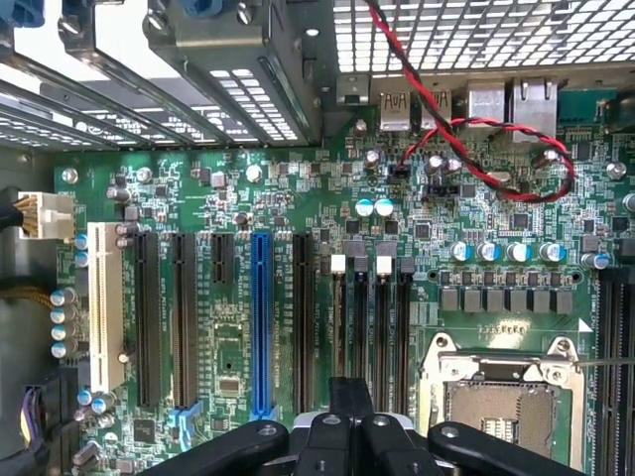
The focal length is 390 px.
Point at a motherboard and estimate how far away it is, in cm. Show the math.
Position in the image: (236, 278)
Opposite edges: (58, 284), (601, 283)
Size in the image = √((601 − 58)² + (284 − 283)²) = 543 px
Real size ≈ 27.6 cm
Distance = focal length × real size / size in the image = 390 × 27.6 / 543 = 19.8 cm
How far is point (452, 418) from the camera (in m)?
0.191
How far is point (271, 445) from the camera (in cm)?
8.8
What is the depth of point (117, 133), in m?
0.173
